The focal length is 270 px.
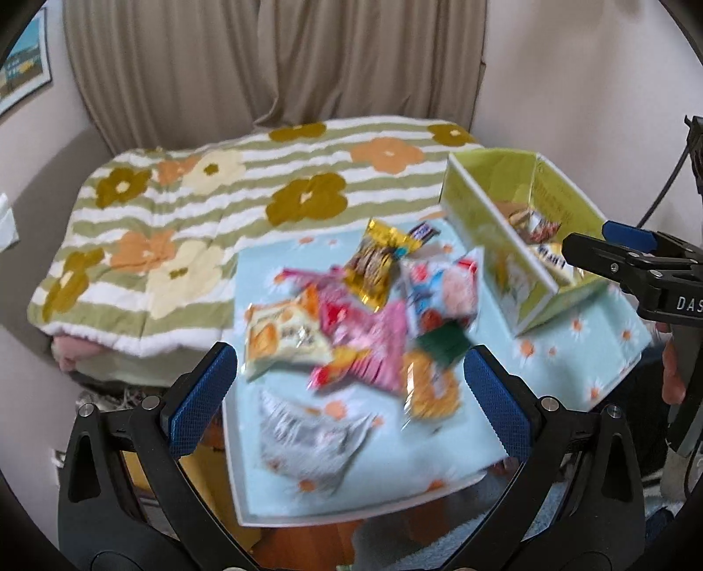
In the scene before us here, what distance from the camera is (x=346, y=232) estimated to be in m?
0.498

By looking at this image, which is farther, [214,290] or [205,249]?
[205,249]

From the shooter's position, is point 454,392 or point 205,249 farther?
point 205,249

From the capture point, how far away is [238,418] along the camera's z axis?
281 mm

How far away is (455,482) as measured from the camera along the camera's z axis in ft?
0.737

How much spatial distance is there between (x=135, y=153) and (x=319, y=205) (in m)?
1.106

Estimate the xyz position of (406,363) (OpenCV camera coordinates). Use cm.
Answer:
(6.1, 10.7, 28.9)

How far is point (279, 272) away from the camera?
1.407 ft

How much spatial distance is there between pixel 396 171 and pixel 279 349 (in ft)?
2.730

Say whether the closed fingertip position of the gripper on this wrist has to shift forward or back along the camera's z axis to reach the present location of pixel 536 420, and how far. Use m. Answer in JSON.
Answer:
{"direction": "back", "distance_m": 0.074}

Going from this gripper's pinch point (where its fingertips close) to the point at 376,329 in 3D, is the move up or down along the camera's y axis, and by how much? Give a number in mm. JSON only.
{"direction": "down", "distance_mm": 33}

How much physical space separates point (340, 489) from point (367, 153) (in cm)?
106.1

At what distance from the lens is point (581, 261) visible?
0.114m

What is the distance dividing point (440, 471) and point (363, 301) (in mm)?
258

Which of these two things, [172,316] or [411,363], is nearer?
[411,363]

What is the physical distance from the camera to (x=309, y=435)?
218 millimetres

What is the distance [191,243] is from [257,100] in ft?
3.065

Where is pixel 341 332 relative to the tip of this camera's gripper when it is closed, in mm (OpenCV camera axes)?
(-12, 36, 166)

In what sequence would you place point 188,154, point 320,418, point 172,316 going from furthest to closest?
point 188,154 → point 172,316 → point 320,418

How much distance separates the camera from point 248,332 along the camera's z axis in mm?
336

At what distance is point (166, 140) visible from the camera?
3.913ft

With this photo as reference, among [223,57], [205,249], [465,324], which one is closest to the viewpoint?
[465,324]

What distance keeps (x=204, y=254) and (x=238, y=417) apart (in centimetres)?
53.9

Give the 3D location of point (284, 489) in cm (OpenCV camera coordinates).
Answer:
(-7.7, 25.2, 22.6)

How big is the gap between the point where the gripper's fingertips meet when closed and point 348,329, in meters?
0.169

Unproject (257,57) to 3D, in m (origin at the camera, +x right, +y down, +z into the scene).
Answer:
(-0.457, -1.021, 0.955)

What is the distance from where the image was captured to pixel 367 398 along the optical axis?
12.12 inches
